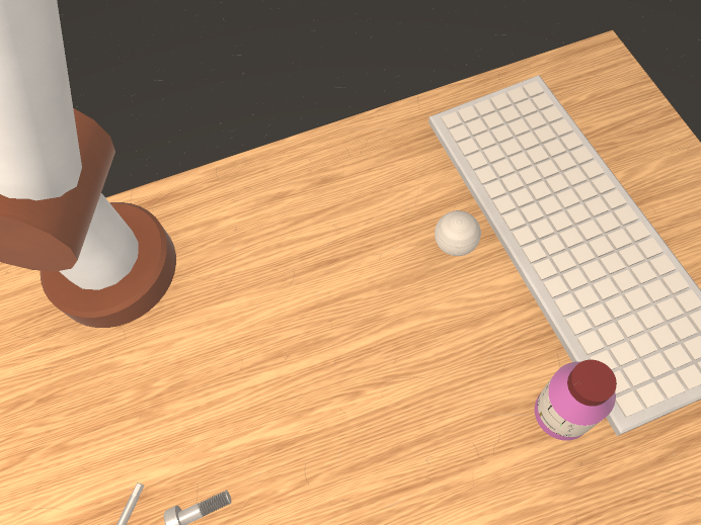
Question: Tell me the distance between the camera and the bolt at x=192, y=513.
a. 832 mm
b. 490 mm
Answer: b

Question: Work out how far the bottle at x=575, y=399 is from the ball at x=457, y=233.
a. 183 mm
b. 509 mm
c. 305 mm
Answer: a

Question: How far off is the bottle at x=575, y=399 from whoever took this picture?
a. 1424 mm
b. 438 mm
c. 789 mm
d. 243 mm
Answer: b

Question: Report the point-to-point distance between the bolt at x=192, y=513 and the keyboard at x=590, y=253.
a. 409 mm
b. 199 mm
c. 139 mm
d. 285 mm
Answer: a

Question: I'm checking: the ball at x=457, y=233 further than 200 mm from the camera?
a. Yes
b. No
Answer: a

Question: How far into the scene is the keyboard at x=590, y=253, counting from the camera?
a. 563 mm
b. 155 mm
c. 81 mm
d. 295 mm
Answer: a

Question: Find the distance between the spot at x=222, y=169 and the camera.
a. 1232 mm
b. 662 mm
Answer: b

